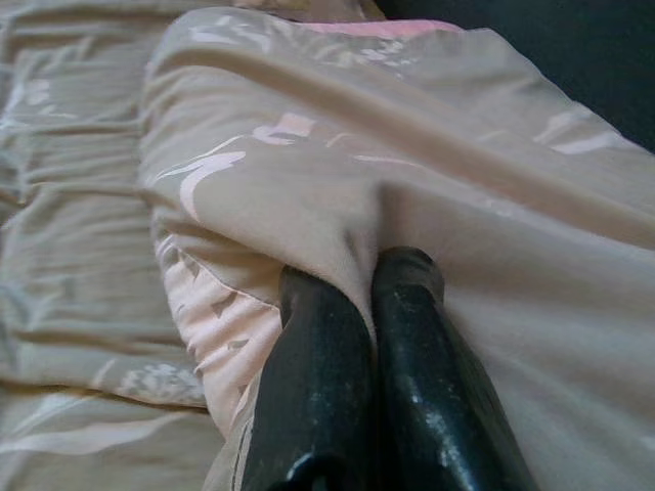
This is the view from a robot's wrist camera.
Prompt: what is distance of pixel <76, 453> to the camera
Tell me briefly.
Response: Somewhere near 10 inches.

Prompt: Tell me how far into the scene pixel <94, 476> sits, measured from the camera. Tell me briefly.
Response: About 10 inches from the camera.

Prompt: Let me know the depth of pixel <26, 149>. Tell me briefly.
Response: Roughly 14 inches.

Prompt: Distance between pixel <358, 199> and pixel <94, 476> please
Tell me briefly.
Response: Looks like 10 inches.

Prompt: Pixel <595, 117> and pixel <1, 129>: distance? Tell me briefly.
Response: Just about 20 inches.

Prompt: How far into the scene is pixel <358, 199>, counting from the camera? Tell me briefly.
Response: Around 4 inches.

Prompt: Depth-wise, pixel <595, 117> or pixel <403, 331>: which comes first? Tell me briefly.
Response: Should be pixel <403, 331>.

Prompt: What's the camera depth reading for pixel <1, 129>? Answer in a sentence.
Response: That's 15 inches.

